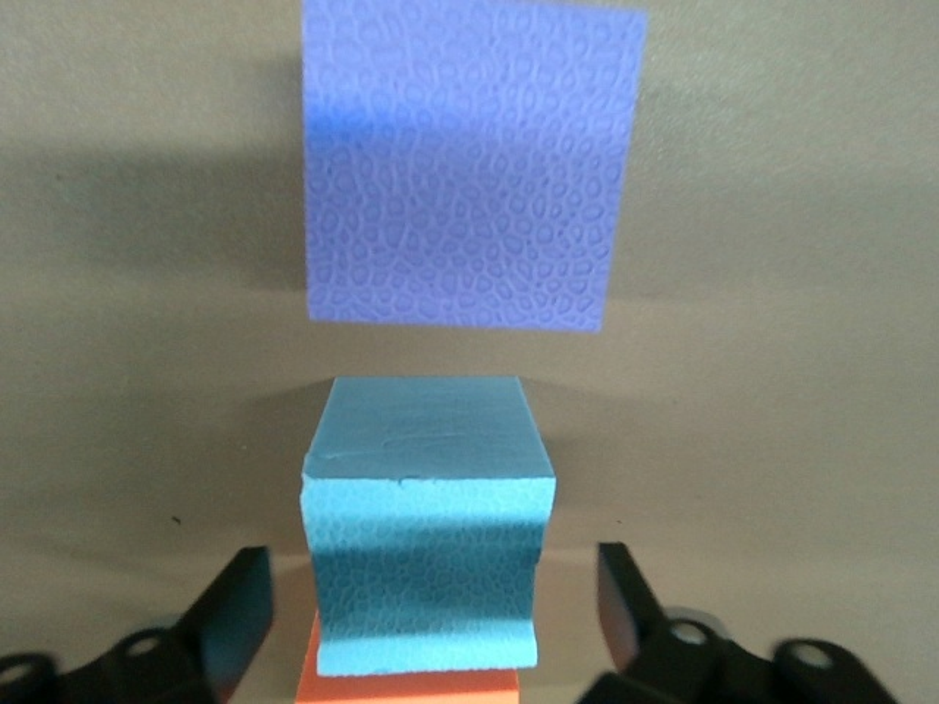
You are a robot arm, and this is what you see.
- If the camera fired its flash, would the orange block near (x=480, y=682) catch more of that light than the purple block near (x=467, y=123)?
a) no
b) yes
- a) no
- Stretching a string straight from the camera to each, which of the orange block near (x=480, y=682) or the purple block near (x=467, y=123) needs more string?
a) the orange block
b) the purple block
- a) the orange block
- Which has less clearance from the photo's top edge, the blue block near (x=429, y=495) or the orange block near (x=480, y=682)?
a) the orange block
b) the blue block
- b) the blue block
